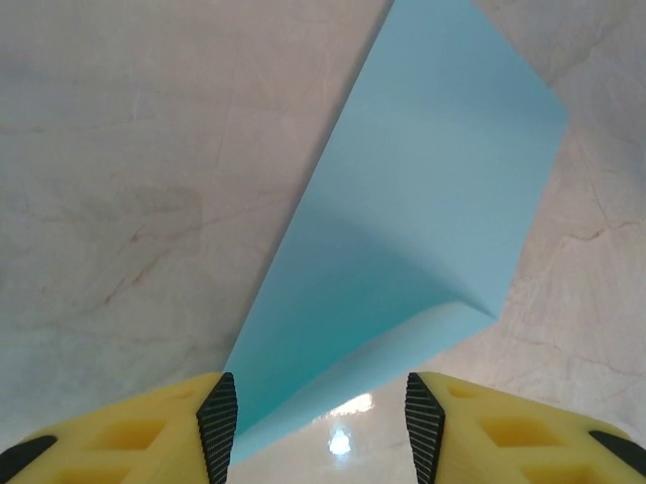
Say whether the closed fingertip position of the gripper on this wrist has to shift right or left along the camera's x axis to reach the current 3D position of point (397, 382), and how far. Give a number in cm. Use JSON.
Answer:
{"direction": "right", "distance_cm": 2.9}

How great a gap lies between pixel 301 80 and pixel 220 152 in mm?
36

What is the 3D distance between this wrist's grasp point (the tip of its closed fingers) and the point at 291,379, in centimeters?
4.0

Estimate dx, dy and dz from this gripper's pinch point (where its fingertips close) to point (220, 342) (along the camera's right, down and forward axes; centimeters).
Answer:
(-3.0, -0.5, 2.8)

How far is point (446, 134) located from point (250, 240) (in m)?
0.085

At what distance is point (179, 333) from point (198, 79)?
0.245ft

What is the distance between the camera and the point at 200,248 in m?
0.118

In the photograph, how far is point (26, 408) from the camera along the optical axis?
0.336ft

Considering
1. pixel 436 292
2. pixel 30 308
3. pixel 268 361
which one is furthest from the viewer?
pixel 436 292

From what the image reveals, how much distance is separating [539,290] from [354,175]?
10.3 centimetres

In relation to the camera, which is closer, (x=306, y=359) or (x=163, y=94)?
(x=163, y=94)

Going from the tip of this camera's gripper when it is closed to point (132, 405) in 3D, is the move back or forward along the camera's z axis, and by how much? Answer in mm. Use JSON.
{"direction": "back", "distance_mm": 20}

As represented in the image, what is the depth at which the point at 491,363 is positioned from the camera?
0.164 meters

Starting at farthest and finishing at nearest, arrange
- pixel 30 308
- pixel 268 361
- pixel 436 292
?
pixel 436 292, pixel 268 361, pixel 30 308

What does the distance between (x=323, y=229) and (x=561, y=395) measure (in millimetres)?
143

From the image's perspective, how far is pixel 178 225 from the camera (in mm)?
115

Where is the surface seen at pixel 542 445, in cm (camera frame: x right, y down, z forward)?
(3.5, 3.2, 6.1)

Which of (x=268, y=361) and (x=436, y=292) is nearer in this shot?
(x=268, y=361)

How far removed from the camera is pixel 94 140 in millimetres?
106

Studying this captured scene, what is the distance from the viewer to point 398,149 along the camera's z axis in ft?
0.467

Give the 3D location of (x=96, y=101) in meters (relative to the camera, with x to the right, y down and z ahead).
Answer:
(-0.059, -0.038, 0.105)

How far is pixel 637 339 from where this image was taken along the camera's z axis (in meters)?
0.202

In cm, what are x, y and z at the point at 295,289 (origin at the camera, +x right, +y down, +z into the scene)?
(-0.7, 1.5, 13.0)

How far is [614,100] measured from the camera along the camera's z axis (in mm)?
187

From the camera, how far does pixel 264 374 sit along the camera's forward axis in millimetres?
127

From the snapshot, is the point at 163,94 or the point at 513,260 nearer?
the point at 163,94

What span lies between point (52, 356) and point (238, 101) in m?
0.088
